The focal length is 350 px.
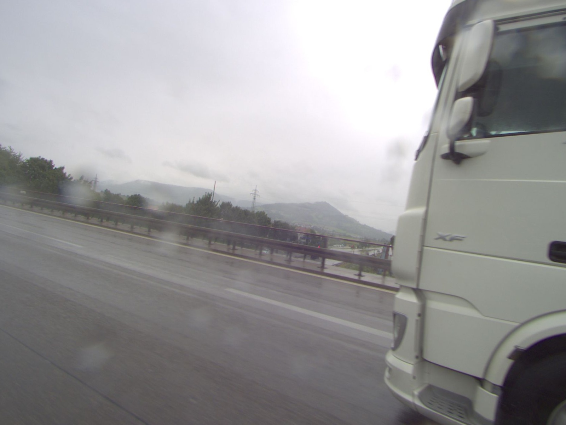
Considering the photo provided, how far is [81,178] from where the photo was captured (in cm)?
5385

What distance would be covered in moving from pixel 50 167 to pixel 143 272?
65525 millimetres

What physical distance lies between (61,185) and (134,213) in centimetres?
4012

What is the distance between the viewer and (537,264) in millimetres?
2053

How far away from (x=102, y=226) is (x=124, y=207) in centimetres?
242

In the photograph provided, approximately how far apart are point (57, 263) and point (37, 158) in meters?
65.5

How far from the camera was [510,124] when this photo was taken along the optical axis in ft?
6.87

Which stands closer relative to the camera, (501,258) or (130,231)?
(501,258)

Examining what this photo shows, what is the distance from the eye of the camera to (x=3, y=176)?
47974 millimetres

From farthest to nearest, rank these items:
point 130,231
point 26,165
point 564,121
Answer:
point 26,165 → point 130,231 → point 564,121

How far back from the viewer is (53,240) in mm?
10982

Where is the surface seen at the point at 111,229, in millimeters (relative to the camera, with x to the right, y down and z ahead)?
(-7981, 794, 16626)

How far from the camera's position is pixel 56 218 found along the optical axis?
19.2 meters

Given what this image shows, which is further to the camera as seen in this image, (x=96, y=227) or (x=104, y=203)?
(x=104, y=203)

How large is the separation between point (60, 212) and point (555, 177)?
85.1 feet

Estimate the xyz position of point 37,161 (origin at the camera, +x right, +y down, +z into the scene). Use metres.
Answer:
(-41.26, -8.24, 61.04)

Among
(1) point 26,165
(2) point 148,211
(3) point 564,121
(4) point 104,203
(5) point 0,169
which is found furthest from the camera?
(1) point 26,165

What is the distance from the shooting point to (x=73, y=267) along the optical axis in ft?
24.8

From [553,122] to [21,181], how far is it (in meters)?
71.4

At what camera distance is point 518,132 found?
7.05ft

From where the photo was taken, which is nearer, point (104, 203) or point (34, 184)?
point (104, 203)

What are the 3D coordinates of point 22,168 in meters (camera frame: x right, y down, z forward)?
(-42.58, -6.80, 59.41)

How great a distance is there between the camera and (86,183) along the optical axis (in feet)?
177
